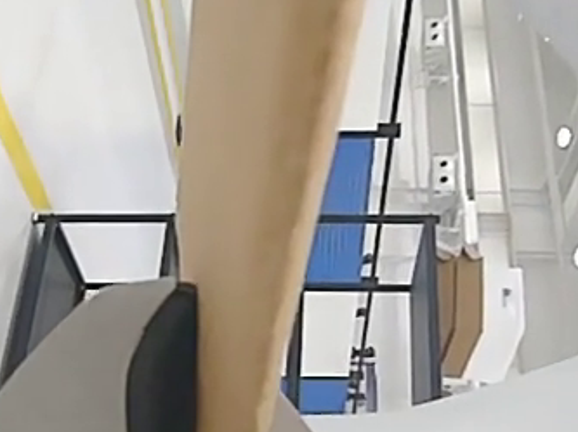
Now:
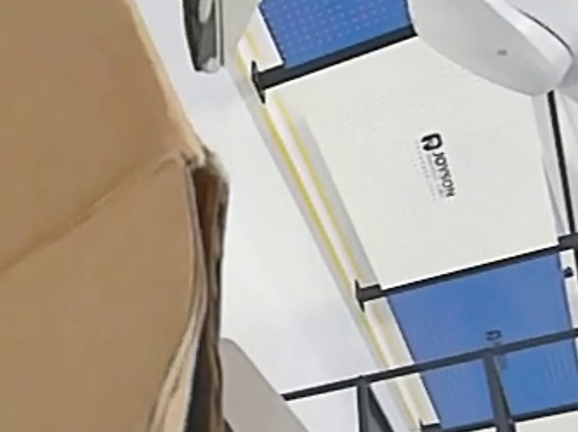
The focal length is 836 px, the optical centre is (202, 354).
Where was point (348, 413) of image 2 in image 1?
[149, 249]
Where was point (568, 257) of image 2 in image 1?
[381, 145]
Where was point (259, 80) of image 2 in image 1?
out of view
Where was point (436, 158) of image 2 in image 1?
hidden
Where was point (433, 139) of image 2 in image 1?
out of view
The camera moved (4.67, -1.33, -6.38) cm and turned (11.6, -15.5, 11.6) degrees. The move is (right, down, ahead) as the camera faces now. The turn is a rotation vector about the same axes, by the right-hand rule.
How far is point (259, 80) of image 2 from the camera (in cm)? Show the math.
Match in image 1: out of view, so can't triangulate
Depth by eye ~ 328.3 cm
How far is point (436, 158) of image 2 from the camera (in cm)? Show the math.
Match in image 1: hidden, so can't triangulate
Depth by eye ~ 357.5 cm
